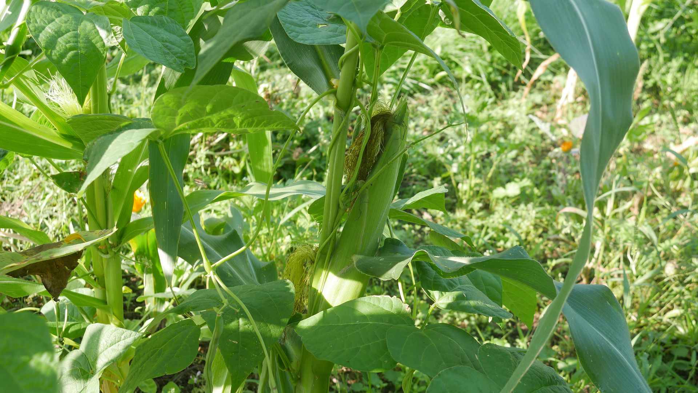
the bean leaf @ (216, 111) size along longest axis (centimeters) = 13
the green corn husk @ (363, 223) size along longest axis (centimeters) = 25
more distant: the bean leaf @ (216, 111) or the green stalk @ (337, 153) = green stalk
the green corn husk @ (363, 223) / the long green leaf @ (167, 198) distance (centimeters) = 24
